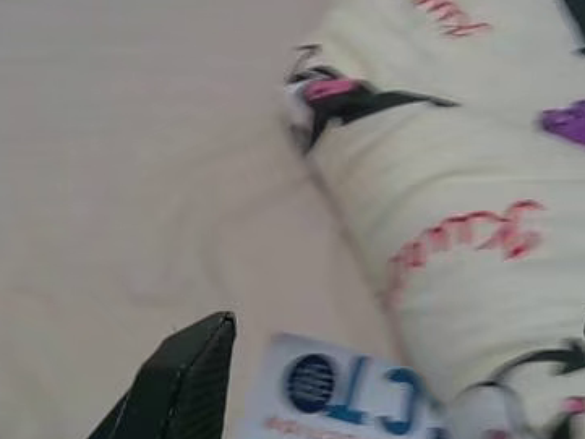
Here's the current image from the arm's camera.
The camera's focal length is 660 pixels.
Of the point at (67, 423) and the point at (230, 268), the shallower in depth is the point at (67, 423).
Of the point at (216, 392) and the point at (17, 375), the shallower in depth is the point at (216, 392).
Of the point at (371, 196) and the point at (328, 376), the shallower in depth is the point at (328, 376).
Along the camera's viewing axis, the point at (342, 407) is 380 mm out.
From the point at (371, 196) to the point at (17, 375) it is 265 mm.
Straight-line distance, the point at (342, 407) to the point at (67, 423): 176 mm.
